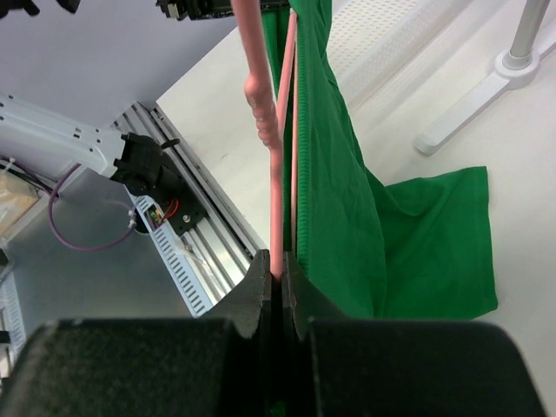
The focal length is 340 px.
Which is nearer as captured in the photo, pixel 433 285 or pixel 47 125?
pixel 433 285

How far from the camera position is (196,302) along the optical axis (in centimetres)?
56.3

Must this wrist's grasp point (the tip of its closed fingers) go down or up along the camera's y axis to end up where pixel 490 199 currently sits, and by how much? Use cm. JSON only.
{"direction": "up", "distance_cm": 3.7}

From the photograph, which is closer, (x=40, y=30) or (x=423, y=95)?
(x=423, y=95)

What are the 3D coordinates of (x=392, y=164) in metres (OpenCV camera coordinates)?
(0.171, -0.074, 0.525)

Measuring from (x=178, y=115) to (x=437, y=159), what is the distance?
544 mm

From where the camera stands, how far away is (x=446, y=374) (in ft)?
0.10

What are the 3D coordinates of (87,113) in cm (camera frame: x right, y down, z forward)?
(-44.8, -22.8, 77.8)

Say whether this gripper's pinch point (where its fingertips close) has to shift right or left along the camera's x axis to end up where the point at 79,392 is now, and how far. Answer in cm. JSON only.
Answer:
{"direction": "left", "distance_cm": 1.6}

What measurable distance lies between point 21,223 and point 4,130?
1.608ft

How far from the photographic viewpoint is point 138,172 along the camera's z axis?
1.783 ft

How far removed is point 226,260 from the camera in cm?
57.3

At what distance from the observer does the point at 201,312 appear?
55.3cm

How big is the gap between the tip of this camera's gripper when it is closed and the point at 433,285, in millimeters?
357

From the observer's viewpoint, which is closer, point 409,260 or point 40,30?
point 409,260

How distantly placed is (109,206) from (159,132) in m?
0.19

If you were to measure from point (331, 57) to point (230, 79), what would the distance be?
224 millimetres

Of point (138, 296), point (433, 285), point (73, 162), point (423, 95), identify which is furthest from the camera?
point (73, 162)

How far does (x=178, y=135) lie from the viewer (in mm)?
746

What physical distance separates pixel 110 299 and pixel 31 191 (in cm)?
40.4

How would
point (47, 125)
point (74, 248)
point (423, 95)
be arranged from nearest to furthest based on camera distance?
point (47, 125) < point (423, 95) < point (74, 248)

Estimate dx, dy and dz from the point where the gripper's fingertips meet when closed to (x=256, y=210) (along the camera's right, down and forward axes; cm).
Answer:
(-4.1, -2.2, 43.7)

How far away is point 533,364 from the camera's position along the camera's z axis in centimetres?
37.7

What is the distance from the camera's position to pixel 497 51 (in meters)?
0.53

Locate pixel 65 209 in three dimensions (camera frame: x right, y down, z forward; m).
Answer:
(-0.503, -0.006, 0.785)

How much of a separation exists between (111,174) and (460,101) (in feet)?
1.80

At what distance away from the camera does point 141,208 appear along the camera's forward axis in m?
0.69
